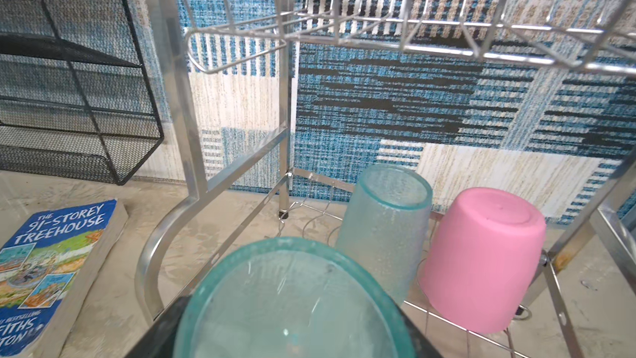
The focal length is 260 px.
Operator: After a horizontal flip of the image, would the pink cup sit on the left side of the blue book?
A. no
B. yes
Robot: B.
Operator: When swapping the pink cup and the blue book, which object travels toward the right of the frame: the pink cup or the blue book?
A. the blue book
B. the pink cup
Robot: A.
